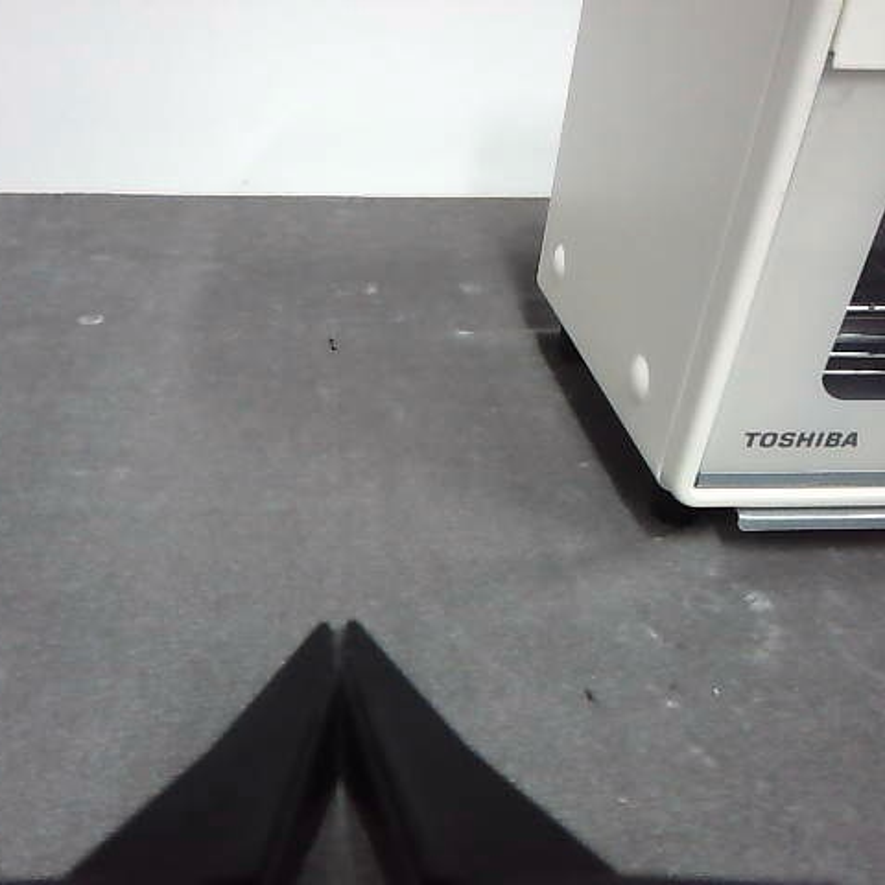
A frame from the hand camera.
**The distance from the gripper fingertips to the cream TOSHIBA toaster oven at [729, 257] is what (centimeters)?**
20.6 cm

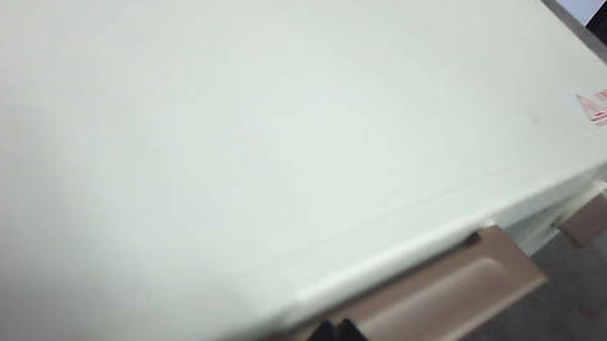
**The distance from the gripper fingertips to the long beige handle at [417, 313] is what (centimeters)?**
5.4 cm

